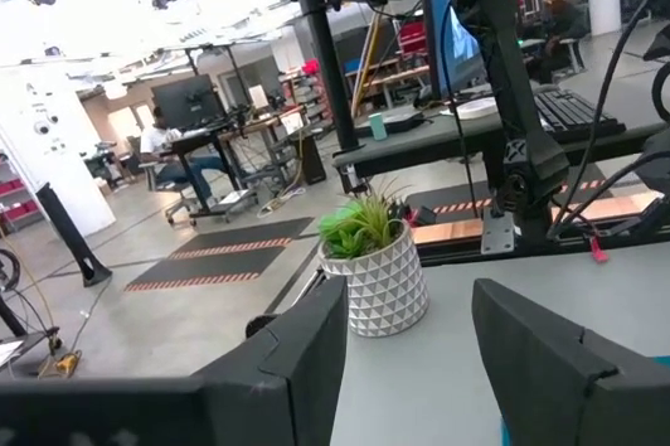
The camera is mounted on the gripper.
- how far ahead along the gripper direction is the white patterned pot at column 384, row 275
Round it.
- It's 14 in.
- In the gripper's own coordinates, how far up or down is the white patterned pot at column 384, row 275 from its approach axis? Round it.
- You'd move 7 in down.
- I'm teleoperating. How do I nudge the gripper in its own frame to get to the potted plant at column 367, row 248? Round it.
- Move the gripper 1 in left, 6 in down and 15 in forward.
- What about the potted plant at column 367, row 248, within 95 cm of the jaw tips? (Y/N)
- Y.
